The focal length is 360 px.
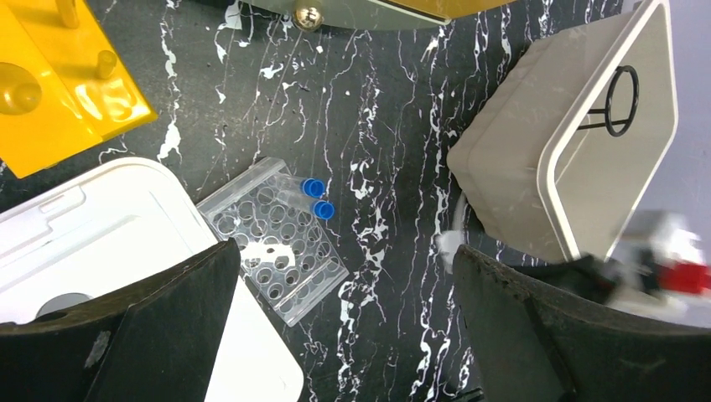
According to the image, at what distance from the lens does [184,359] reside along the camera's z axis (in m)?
0.101

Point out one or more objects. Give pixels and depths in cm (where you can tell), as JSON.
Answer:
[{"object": "clear well plate", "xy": [272, 243]}, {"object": "yellow rack", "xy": [59, 84], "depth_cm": 16.5}]

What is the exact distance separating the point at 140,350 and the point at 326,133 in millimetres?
291

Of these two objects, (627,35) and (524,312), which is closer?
(524,312)

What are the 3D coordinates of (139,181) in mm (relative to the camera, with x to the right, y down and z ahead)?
(-149, -17, 256)

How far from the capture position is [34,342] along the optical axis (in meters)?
0.053

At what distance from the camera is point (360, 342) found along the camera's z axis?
429 mm

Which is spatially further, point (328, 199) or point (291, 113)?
point (328, 199)

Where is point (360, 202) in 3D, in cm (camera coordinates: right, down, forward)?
(1.2, -0.2, 39.0)

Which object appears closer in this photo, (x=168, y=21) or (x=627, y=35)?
(x=168, y=21)

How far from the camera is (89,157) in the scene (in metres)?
0.248

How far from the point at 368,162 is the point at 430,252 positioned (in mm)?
160

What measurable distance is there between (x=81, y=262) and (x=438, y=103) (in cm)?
37.8

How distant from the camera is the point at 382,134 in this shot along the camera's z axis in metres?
0.391

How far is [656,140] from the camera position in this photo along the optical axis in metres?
0.495

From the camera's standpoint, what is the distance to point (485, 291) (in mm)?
114

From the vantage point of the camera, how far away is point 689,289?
20.1cm

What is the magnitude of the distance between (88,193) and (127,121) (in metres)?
0.055
